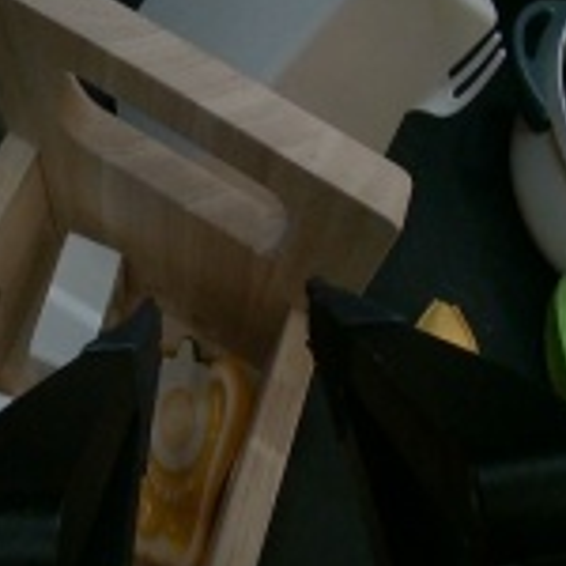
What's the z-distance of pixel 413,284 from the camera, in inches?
11.8
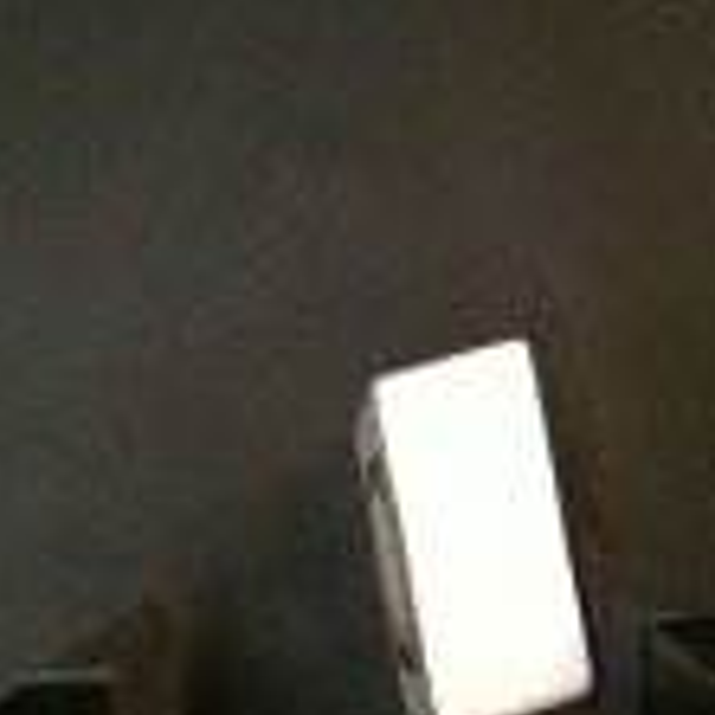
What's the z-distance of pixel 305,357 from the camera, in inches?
6.9
